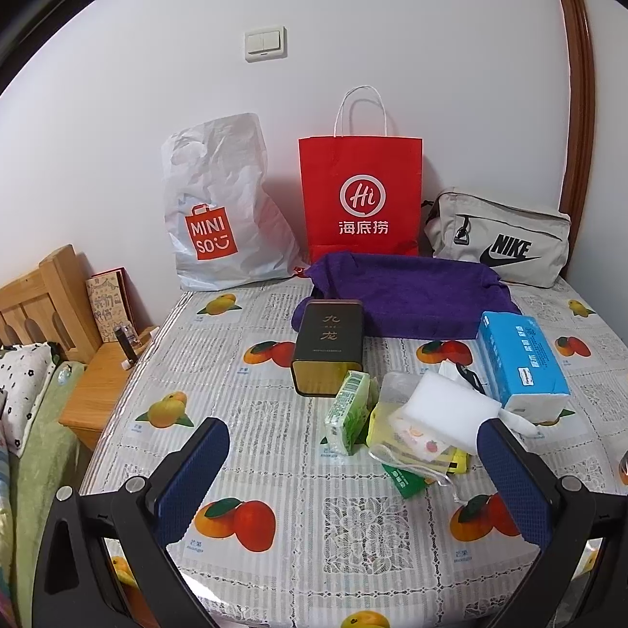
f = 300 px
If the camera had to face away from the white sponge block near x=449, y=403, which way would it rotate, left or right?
left
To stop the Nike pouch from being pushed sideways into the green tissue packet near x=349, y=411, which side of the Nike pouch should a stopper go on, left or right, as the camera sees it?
left
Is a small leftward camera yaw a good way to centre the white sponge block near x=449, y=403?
no
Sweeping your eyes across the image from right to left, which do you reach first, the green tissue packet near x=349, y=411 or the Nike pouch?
the Nike pouch
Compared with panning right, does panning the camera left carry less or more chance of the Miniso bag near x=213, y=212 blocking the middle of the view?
more
